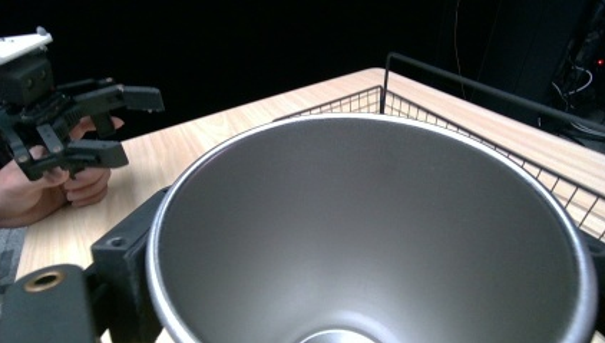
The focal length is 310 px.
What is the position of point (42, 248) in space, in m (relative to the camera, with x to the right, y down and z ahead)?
(-0.259, 0.077, 0.306)

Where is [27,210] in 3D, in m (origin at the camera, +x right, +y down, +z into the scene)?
(-0.287, 0.040, 0.322)

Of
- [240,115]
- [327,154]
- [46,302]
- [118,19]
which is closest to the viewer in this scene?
[46,302]

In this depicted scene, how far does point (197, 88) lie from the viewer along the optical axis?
2.978 ft

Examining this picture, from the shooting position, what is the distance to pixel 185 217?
0.239 ft

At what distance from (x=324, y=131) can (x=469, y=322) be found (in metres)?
0.07

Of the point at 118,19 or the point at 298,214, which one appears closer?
the point at 298,214

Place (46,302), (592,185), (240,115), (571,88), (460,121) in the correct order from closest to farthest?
(46,302) < (592,185) < (460,121) < (240,115) < (571,88)

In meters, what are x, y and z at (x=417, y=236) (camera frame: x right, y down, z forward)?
(0.036, 0.020, 0.096)

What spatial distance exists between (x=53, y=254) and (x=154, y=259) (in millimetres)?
328

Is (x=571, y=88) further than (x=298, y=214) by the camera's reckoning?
Yes

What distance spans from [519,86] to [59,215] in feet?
5.30

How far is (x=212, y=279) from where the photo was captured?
3.12 inches

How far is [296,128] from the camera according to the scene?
0.09m

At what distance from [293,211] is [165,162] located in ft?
1.18

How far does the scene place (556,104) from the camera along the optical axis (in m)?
1.39

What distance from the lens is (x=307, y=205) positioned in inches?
4.01

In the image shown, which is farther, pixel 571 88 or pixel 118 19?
pixel 571 88

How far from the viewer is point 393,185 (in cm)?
9.6

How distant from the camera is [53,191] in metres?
0.34

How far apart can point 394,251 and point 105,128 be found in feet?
1.16

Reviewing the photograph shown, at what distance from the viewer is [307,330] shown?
0.11m
